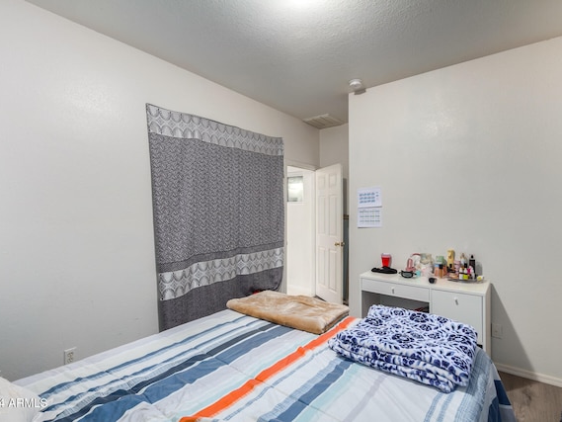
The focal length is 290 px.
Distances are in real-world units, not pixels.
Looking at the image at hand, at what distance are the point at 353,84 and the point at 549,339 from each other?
2637 millimetres

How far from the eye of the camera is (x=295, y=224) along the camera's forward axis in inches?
182

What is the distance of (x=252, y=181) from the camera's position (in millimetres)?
3249

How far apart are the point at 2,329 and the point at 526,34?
387 cm

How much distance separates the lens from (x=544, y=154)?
82.7 inches

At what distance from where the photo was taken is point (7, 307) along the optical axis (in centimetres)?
176

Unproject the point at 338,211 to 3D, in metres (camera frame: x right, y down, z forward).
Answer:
(0.75, 0.00, 3.76)

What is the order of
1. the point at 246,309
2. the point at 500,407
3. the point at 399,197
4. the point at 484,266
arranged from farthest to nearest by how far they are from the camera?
the point at 399,197 → the point at 484,266 → the point at 246,309 → the point at 500,407

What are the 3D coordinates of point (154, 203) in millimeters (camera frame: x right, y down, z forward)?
(-1023, -64, 2424)

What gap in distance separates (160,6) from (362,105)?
196cm

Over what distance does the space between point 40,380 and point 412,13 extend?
2.72 meters

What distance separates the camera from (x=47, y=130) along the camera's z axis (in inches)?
74.9

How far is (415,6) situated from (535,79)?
3.90 feet

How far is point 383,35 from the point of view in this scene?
2050 millimetres

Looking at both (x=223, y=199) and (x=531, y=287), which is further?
(x=223, y=199)

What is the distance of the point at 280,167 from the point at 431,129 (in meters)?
1.71

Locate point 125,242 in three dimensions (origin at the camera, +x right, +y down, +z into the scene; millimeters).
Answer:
(-1171, 240, 2270)

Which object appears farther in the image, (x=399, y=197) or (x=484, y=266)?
(x=399, y=197)

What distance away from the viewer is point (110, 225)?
7.16ft

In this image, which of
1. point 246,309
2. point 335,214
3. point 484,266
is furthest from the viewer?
point 335,214

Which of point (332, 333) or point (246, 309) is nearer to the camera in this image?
point (332, 333)

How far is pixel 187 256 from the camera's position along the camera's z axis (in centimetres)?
260

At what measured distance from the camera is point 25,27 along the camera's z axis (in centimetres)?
182
